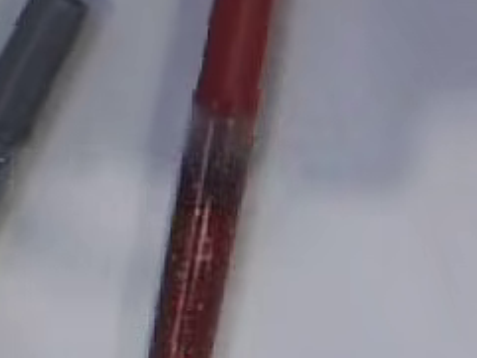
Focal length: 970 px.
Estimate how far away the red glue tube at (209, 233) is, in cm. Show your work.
Physical size ≈ 1.4 cm
Endpoints: (170, 225), (234, 238)
Size in pixels = √((234 - 170)² + (238 - 225)²) = 65 px
Distance = focal length × physical size / size in pixels = 970 × 1.4 / 65 = 20.9 cm
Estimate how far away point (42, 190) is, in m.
0.221
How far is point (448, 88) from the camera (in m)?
0.200
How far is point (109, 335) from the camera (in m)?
0.228
